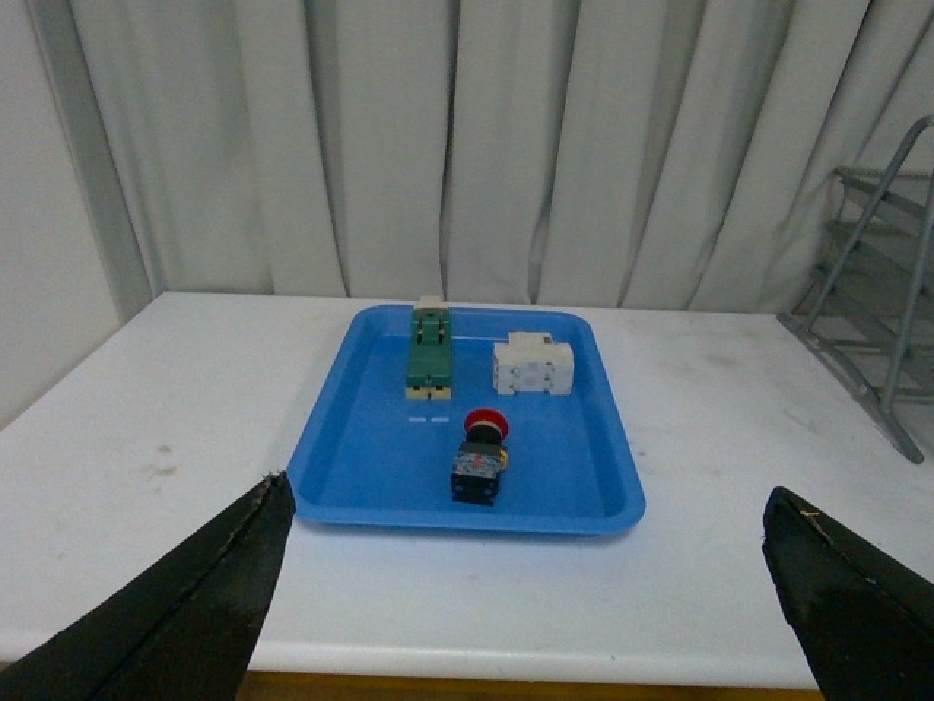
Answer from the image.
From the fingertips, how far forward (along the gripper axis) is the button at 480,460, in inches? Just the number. 10.6
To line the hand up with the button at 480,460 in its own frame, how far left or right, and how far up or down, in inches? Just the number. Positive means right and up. [0.1, -8.7]
